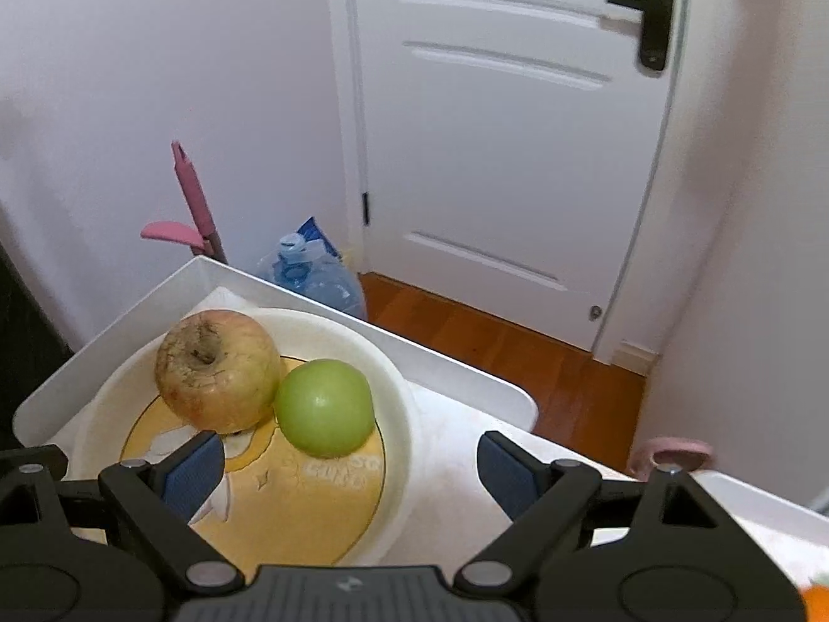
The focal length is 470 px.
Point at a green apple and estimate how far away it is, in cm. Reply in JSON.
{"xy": [324, 406], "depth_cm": 23.5}
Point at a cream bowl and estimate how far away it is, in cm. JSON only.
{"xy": [398, 381], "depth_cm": 25.9}
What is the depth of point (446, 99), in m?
1.000
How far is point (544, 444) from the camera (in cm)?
25.3
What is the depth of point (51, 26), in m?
0.483
